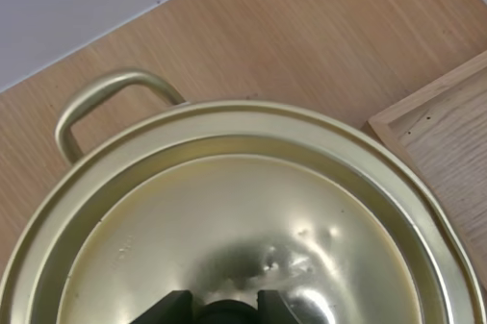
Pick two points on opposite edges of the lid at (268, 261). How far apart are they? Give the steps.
Physical span ≈ 16.6 cm
Edges: (24, 232), (478, 286)
Span in the image = √((478 - 24)² + (286 - 232)²) = 457 px
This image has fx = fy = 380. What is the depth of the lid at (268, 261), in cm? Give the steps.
Depth = focal length × physical span / span in the image = 380 × 16.6 / 457 = 13.8 cm
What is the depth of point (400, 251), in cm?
14.2
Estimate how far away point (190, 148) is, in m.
0.144
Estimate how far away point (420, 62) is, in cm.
23.8
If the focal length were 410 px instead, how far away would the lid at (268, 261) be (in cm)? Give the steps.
Depth = focal length × physical span / span in the image = 410 × 16.6 / 457 = 14.9 cm
